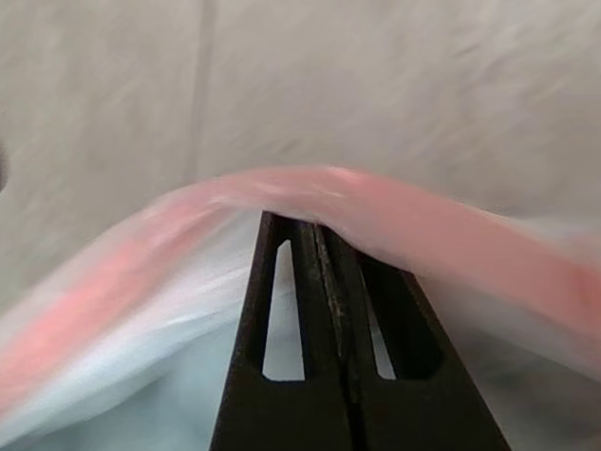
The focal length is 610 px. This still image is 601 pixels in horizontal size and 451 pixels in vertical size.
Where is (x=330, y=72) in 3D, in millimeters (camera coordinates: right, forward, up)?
(18, 385, 96)

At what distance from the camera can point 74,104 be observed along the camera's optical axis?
0.47 m

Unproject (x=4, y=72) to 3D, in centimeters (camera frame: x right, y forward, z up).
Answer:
(-25.0, 49.8, 12.9)

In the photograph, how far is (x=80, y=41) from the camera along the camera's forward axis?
464 millimetres

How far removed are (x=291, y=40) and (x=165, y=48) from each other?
100 mm

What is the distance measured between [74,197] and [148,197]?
7.5 centimetres

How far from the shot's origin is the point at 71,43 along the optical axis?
46.8 centimetres

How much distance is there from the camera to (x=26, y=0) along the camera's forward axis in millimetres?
481

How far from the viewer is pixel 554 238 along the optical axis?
1.122 feet

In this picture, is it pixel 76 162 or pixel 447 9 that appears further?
pixel 76 162

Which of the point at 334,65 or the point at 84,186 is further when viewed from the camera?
the point at 84,186

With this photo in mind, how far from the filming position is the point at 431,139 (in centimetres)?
36.2

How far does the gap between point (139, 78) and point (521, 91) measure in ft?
0.87

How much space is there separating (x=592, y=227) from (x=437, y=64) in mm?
124

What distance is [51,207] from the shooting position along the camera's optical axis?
0.49m

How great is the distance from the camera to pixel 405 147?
36.9 cm

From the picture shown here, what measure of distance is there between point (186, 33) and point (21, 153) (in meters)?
0.19

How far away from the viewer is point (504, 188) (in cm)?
34.7

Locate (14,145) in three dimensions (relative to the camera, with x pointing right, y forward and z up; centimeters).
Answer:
(-24.3, 50.3, 6.8)

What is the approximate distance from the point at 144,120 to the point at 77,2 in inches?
4.40

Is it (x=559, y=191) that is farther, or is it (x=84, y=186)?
(x=84, y=186)
